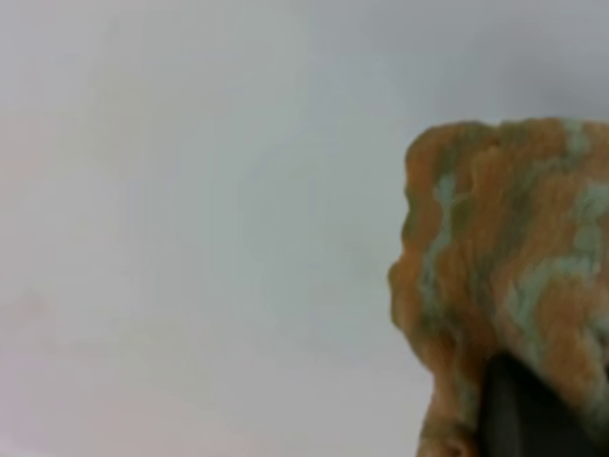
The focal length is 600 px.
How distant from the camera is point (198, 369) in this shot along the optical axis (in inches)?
8.34

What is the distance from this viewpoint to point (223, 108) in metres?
0.196

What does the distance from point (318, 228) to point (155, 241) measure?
5.7 cm

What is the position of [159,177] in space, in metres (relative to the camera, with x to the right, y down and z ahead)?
(-0.049, -0.017, 0.202)

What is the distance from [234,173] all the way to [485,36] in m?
0.088

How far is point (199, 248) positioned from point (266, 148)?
1.63 inches

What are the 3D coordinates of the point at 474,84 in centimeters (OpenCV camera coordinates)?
(5.2, -4.4, 18.6)

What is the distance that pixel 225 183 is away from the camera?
0.657 ft

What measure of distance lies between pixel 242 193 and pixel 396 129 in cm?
5.4

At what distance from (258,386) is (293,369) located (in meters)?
0.015

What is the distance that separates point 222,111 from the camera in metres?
0.196

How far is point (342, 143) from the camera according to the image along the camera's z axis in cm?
19.3

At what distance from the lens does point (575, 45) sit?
0.594ft

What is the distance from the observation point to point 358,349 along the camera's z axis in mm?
203

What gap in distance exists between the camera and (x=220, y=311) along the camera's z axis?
20.7 cm

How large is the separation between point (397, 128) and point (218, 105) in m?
0.058

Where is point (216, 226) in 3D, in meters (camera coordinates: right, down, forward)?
(-0.030, -0.001, 0.203)

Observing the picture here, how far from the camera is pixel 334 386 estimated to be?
0.206 metres
